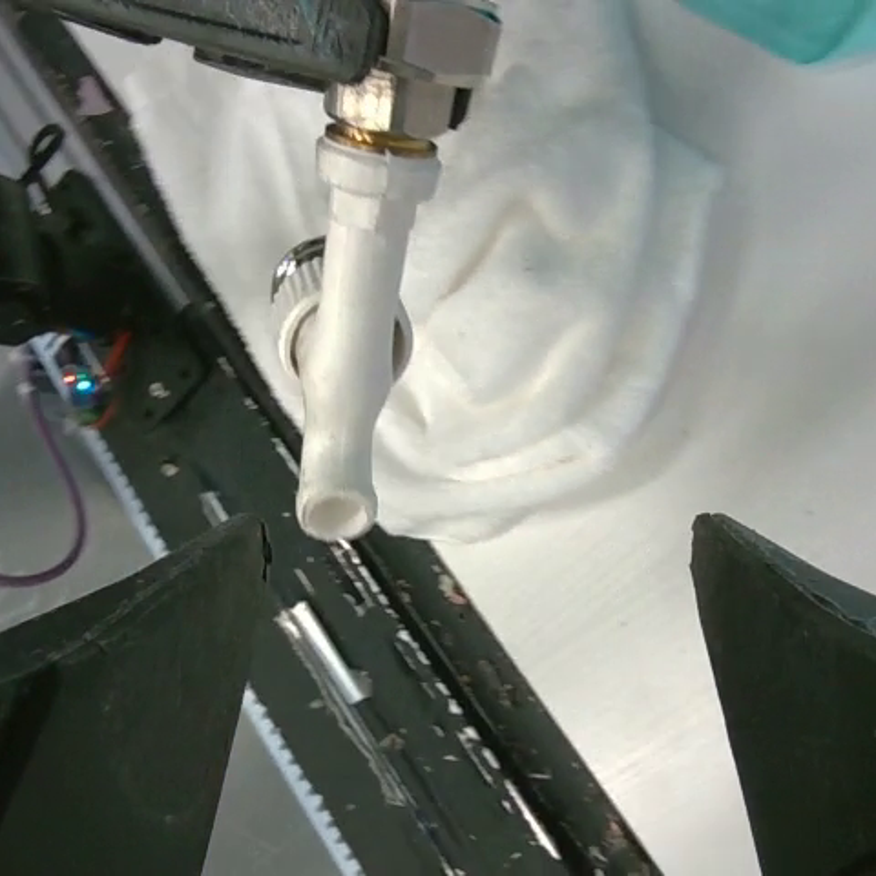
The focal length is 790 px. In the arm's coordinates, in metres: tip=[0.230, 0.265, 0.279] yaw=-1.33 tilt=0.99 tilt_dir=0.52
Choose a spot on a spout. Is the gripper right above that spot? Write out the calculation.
Spout: pixel (354, 365)
Spot straight below the gripper: (688, 499)
Gap right in the picture ≈ -0.041 m
Gap up in the picture ≈ 0.036 m
Picture right, in the arm's axes = (cos(yaw), sin(yaw)) = (cos(-1.33), sin(-1.33)) = (0.238, -0.971)
Picture up, in the arm's axes = (-sin(yaw), cos(yaw)) = (0.971, 0.238)
Move = gap right · picture right + gap up · picture up = -0.041 · (0.238, -0.971) + 0.036 · (0.971, 0.238) = (0.025, 0.048) m
New position = tip + move = (0.230, 0.265) + (0.025, 0.048) = (0.255, 0.313) m
Length of the move = √(0.025² + 0.048²) = 0.054 m
Lined up (within 0.02 m)? 0.054 ≥ 0.02, so no
